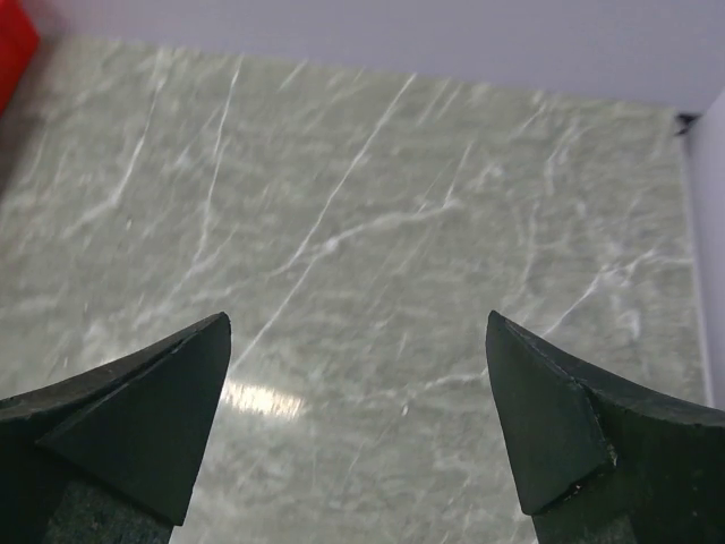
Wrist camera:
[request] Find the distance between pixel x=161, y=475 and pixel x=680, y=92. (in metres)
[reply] 0.652 metres
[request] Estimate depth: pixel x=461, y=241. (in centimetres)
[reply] 47.0 centimetres
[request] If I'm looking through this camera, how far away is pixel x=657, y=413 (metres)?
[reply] 0.069 metres
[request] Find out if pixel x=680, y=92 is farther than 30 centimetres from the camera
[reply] Yes
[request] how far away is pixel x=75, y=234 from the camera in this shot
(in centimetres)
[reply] 49.3 centimetres
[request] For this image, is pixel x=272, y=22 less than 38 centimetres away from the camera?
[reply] No
